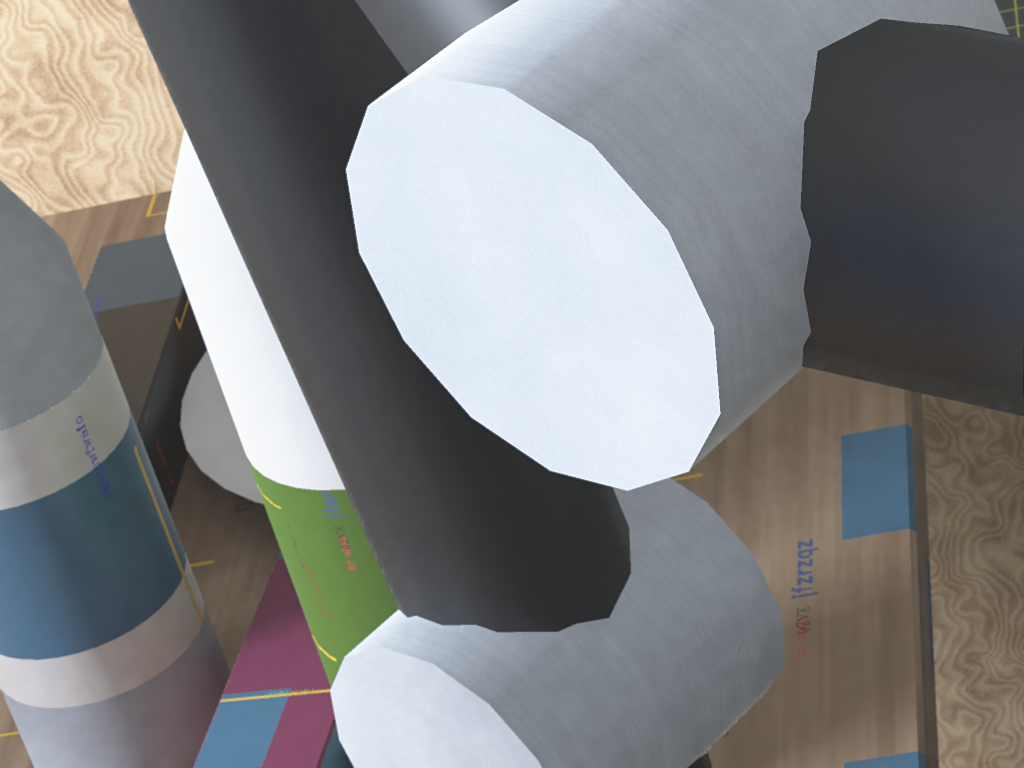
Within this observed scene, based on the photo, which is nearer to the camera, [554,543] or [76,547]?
[554,543]

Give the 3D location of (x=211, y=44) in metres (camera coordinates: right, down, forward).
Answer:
(-0.069, -0.078, 0.795)

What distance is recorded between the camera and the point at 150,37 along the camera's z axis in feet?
2.649

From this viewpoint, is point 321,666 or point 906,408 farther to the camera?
point 906,408

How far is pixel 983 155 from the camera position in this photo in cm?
56.1

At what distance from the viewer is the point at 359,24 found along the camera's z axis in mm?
799

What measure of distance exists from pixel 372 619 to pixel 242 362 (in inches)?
3.68

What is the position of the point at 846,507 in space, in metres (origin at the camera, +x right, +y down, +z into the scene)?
(0.118, 0.043, 1.211)

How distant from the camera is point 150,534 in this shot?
115.2cm

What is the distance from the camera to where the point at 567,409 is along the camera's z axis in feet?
1.955

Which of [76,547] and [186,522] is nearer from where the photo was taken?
[76,547]

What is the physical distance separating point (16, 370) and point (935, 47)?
0.571 meters

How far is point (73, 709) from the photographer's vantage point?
1162 millimetres

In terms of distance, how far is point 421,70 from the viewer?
583mm

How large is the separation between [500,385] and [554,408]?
0.012 metres

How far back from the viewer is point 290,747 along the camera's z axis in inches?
43.73

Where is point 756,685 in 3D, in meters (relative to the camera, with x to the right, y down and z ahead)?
(0.064, 0.079, 0.906)

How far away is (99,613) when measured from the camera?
114.4cm

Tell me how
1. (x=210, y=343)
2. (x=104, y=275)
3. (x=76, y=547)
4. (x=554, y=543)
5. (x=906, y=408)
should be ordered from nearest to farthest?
(x=554, y=543)
(x=210, y=343)
(x=76, y=547)
(x=906, y=408)
(x=104, y=275)

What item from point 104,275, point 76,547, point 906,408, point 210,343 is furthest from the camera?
point 104,275

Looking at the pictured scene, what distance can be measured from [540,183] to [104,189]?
1.206m

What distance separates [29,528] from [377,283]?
532 mm

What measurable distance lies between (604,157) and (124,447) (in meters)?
0.608
